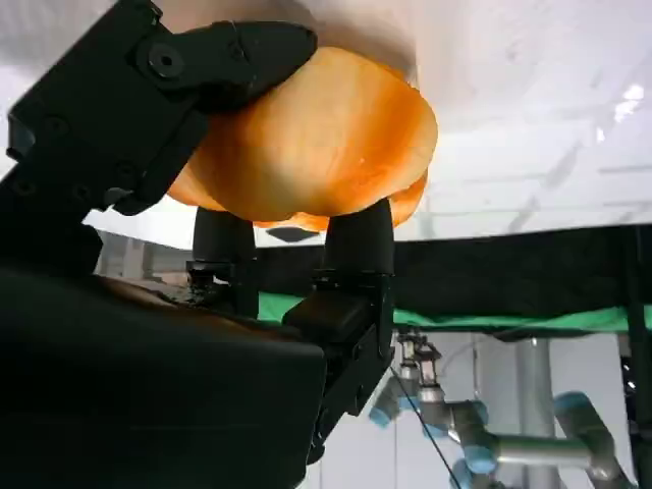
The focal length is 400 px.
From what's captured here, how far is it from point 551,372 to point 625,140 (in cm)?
167.1

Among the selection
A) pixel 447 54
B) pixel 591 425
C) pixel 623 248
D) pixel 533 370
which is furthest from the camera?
pixel 533 370

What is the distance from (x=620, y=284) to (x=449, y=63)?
28.27 inches

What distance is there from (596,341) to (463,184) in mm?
1618

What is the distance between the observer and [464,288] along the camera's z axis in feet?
2.576

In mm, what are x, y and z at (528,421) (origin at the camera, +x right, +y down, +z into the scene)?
(804, 690, 1576)

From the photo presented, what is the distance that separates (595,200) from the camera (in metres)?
0.314

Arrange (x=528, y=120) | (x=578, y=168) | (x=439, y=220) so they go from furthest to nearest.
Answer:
(x=439, y=220), (x=578, y=168), (x=528, y=120)

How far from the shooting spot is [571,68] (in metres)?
0.150

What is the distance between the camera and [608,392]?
4.950ft

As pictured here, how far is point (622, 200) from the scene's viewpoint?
312mm

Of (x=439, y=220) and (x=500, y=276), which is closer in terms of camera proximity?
(x=439, y=220)

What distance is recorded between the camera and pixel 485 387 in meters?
1.832

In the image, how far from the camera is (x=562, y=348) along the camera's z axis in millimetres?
1585

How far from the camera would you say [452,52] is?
14.4 cm

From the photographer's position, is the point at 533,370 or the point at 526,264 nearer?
the point at 526,264

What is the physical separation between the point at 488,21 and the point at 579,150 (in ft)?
0.433

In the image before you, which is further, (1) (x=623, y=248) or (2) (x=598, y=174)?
(1) (x=623, y=248)

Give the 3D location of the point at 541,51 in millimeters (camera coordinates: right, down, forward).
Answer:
(77, -71, 141)

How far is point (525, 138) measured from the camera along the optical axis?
21.1 centimetres

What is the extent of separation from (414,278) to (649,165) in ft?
1.939

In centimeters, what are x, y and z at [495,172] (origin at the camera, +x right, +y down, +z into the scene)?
(11.2, -5.0, 26.4)

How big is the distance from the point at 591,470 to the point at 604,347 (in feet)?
1.711
